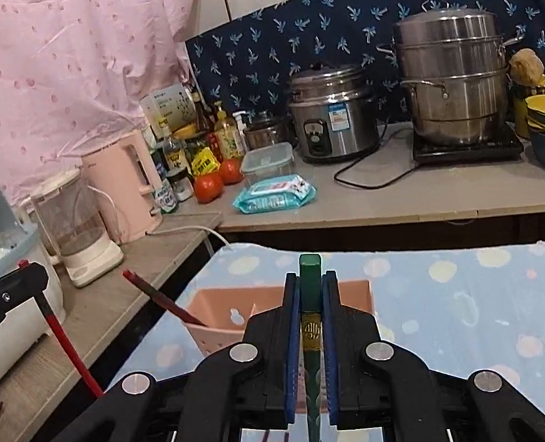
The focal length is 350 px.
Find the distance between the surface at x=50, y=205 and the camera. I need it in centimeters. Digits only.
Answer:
69.6
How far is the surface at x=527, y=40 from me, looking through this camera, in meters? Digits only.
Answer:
0.747
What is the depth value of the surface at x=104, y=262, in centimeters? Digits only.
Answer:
70.4
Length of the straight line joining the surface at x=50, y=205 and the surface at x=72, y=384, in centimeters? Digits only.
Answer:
43.5
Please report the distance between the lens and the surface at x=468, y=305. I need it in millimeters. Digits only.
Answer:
421
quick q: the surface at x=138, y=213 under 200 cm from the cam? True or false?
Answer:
true
